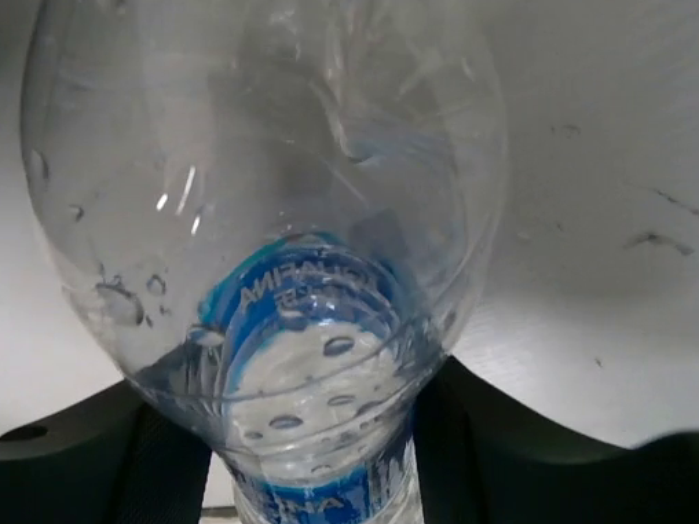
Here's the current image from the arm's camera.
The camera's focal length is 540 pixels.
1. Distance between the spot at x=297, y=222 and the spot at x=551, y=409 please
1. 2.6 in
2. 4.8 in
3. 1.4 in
2
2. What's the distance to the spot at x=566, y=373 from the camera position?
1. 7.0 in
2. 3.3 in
1
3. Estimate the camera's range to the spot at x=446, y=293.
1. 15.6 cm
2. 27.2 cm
1
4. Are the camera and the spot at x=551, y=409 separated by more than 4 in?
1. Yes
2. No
1
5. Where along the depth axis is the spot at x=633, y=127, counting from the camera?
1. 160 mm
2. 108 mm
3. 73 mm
2
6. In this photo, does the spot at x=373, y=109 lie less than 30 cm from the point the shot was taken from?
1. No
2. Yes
2
